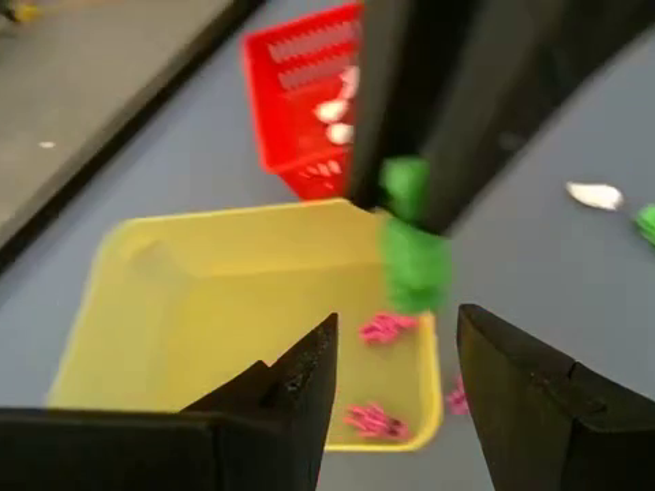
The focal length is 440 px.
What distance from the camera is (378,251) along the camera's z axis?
0.913ft

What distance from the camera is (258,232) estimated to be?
0.267 m

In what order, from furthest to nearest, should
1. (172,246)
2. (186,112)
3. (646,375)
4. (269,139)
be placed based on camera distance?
(186,112)
(269,139)
(172,246)
(646,375)

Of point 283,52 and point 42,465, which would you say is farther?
point 283,52

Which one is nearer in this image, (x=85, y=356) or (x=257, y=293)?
(x=85, y=356)

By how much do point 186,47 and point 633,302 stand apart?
1.421 feet

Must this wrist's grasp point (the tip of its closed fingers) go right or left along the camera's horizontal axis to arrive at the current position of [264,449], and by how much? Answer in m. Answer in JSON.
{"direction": "left", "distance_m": 0.022}

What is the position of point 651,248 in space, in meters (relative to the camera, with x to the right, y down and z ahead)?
(0.197, 0.002, 0.258)

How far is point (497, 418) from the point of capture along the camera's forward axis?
0.259 feet

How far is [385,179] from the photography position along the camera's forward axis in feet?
0.304

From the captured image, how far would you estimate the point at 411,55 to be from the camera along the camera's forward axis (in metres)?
0.084

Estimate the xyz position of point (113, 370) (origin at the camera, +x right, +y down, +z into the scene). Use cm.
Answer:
(-11.8, 6.9, 24.8)

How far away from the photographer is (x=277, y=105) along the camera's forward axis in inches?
14.34

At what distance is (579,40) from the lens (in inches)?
2.77

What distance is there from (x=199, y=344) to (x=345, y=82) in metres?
0.244

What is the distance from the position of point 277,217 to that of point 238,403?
19.7 cm

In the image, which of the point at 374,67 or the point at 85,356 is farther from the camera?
the point at 85,356

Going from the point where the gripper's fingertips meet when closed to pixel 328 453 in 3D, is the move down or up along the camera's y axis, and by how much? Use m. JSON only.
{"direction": "down", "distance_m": 0.094}

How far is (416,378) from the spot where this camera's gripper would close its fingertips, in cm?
15.5

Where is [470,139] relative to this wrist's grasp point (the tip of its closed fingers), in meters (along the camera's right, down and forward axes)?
(0.010, -0.039, -0.033)

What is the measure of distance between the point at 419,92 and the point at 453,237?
0.702ft

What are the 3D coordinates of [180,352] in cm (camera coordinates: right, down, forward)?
(-9.4, 6.9, 28.8)

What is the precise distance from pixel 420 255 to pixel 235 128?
32.7 centimetres

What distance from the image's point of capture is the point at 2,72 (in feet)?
7.026

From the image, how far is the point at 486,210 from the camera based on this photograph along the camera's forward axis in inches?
11.60

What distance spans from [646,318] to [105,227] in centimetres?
38.1

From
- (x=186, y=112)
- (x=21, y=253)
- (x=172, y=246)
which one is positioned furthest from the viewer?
(x=186, y=112)
